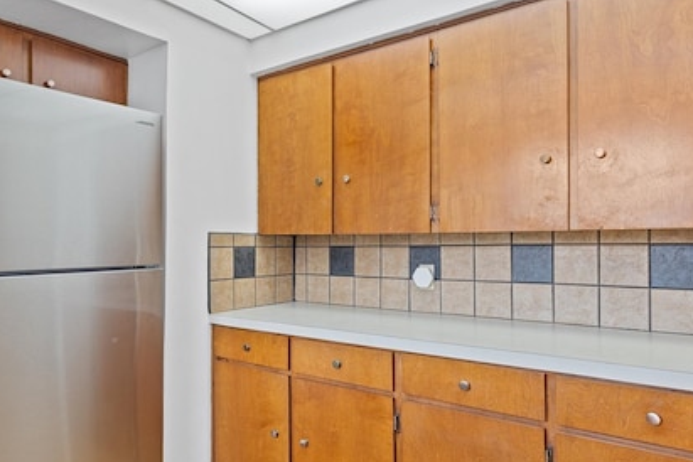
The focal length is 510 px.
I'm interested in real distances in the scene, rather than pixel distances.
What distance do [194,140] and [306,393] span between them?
1211 mm

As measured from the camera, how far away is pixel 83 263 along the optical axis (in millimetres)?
1663

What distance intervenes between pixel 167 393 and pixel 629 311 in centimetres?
184

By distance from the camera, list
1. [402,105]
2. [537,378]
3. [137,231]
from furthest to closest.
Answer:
[402,105], [137,231], [537,378]

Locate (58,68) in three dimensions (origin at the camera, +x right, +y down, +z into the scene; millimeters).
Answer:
(-1226, -690, 2072)

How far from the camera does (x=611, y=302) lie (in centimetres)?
200

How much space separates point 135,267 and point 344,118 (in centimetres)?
112

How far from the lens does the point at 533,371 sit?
156 cm

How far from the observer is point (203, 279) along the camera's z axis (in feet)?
7.59

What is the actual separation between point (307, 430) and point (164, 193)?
1.14 m

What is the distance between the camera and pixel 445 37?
6.76ft

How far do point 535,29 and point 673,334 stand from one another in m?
1.15

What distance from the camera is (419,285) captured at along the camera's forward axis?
241cm

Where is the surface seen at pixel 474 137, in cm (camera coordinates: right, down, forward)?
(47, -35, 200)

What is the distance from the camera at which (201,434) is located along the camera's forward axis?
2.29 meters

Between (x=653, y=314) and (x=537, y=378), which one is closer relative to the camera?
(x=537, y=378)

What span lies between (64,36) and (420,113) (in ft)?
4.97

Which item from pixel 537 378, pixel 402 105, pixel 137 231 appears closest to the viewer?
pixel 537 378

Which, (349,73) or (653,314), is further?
(349,73)

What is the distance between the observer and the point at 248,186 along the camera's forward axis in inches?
102

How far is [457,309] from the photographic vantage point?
7.66 feet

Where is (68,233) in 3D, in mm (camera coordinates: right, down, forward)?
(-928, 9, 1623)
